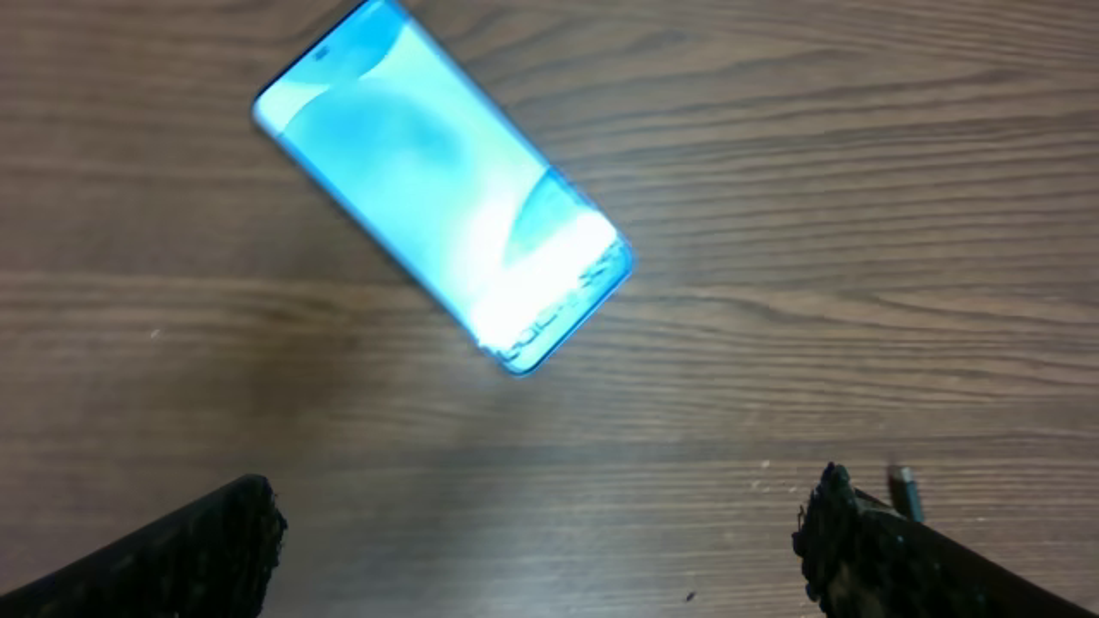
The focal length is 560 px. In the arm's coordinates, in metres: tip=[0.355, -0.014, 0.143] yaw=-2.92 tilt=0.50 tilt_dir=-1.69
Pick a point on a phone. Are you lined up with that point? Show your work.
Phone: at (375, 112)
Spot straight below the gripper: (487, 391)
Offset right in the image ≈ -0.047 m
Offset up in the image ≈ 0.114 m
Image right, in the arm's axes = (cos(yaw), sin(yaw)) = (cos(-2.92), sin(-2.92)) = (-0.976, -0.220)
Image up, in the arm's axes = (-sin(yaw), cos(yaw)) = (0.220, -0.976)
Move = offset right * image right + offset up * image up = -0.047 * (-0.976, -0.220) + 0.114 * (0.220, -0.976) = (0.071, -0.101) m
Target = tip + move = (0.355, -0.014) + (0.071, -0.101) = (0.426, -0.115) m
Distance to move = sqrt(0.071^2 + (-0.101)^2) = 0.123 m
Lined up (within 0.02 m)? 0.123 >= 0.02, so no
